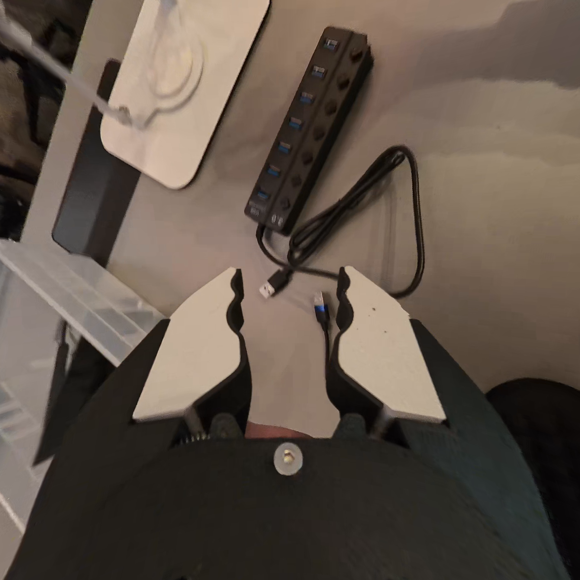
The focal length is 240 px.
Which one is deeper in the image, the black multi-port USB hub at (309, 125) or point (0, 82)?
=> point (0, 82)
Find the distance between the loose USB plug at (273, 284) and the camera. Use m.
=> ~0.241 m
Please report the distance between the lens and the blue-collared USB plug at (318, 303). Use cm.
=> ~22.7 cm
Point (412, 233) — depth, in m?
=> ~0.210 m
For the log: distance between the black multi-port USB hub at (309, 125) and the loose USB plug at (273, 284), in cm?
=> ~14.5 cm
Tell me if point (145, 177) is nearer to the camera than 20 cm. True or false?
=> false
